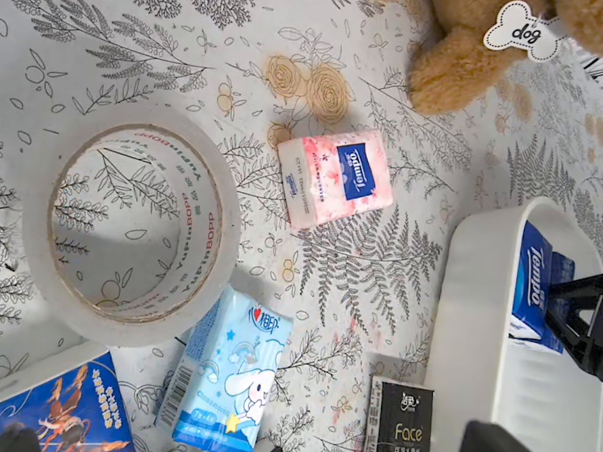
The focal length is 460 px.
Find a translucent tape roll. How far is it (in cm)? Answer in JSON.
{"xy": [137, 171], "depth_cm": 24.5}
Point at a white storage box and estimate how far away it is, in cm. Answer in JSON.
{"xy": [472, 365], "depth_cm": 31.8}
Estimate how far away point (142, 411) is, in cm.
23.4
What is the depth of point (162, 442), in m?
0.24
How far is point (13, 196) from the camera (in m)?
0.21
